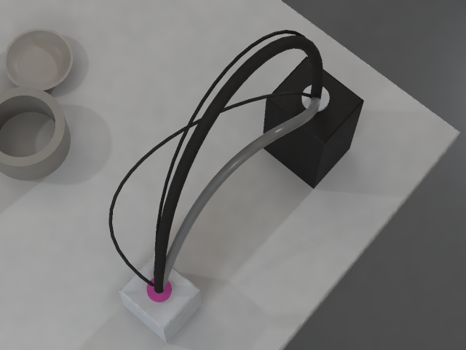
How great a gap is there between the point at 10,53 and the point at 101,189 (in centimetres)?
20.4

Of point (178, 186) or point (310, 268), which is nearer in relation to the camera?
point (178, 186)

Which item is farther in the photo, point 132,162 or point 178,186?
point 132,162

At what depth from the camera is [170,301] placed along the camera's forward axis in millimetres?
1133

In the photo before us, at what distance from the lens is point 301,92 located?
1111 mm

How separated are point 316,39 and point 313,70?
288 millimetres

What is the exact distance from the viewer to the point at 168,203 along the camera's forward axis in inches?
38.75

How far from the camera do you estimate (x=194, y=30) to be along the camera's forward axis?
1322 millimetres

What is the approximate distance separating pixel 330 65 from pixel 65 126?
32.8 centimetres

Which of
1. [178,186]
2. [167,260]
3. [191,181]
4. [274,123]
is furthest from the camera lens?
[191,181]

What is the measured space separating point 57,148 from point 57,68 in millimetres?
125

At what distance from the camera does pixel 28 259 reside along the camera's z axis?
122.2cm

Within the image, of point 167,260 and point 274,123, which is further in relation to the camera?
point 274,123

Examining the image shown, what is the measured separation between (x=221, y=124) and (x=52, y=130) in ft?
0.66

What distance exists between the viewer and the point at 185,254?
1.23 metres

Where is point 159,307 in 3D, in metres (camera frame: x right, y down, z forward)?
(-0.077, 0.139, 1.131)

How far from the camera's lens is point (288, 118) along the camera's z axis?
113.3 cm

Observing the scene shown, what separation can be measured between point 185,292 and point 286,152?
0.20m

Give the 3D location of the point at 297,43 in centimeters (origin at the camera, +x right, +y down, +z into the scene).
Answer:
(5.5, -11.3, 92.6)

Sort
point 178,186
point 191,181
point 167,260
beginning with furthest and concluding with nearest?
point 191,181 → point 167,260 → point 178,186

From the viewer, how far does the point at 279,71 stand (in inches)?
51.32

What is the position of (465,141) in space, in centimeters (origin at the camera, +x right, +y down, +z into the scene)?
(46.2, -6.7, 213.8)

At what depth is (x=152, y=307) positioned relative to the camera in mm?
1131
